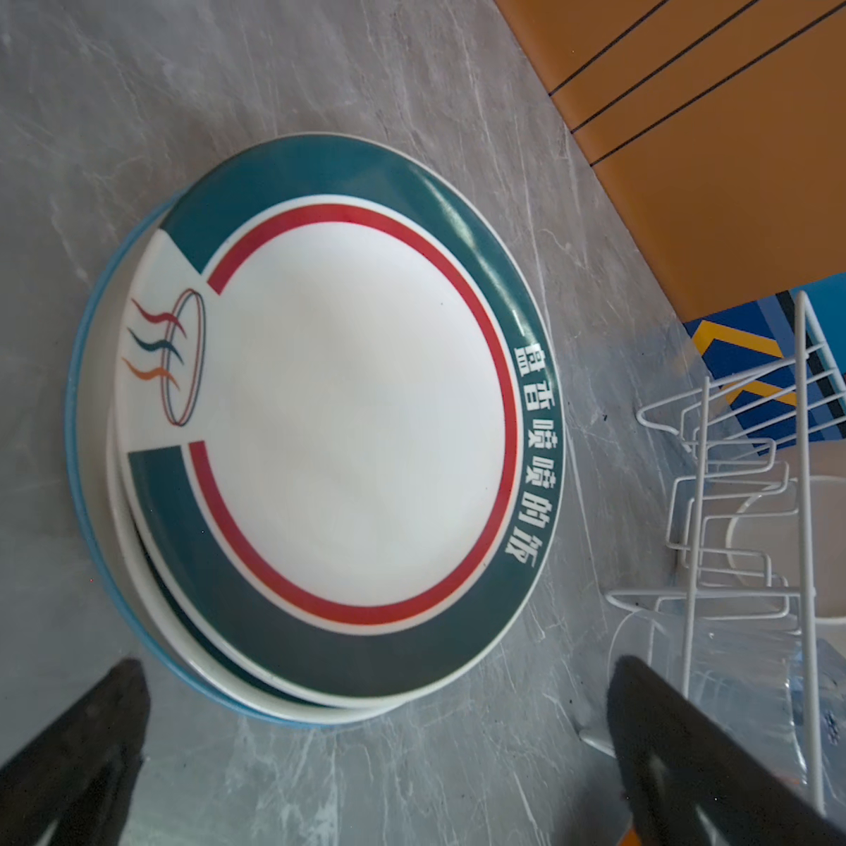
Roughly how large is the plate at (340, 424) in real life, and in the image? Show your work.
Physical size ≈ 19.0 cm
Edges: (310, 136), (367, 706)
Apparent size = √((367 − 310)² + (706 − 136)²) = 573 px
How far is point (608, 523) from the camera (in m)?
0.338
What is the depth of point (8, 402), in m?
0.144
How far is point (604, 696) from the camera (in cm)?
30.0
